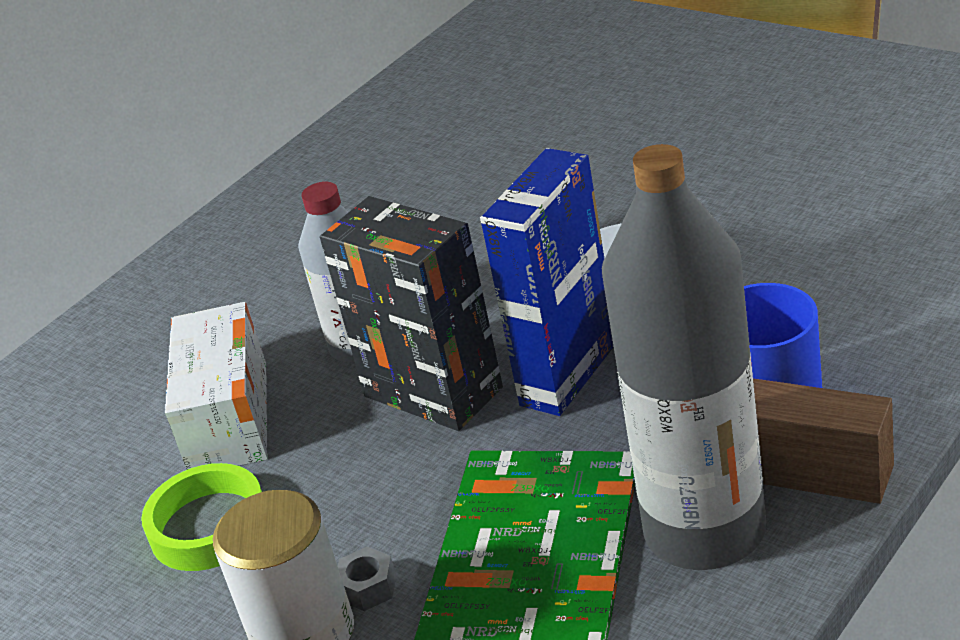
Which sits closer to the camera, the box @ x=550, y=279 or the can @ x=282, y=569, in this frame?
the can
Going by depth from the camera, is the point at x=914, y=40 the nearer one relative to the point at x=883, y=422? Answer yes or no.
no
How much farther off is the point at x=179, y=345 than the point at x=271, y=563?
approx. 0.9 feet
How far is the nut @ x=372, y=586 from me, looking through this camera?
approx. 3.8 feet
State how much farther from the camera the point at x=682, y=39 is than the point at x=127, y=526.
approx. 1.6 feet
Measure the can @ x=282, y=569 to the point at x=179, y=345, straight line.
approx. 1.1 feet
What is the direct line distance between the box @ x=550, y=279 and the point at x=459, y=391?
approx. 0.4 feet
Estimate the distance between the camera and the point at x=459, y=391.
approx. 4.2 feet
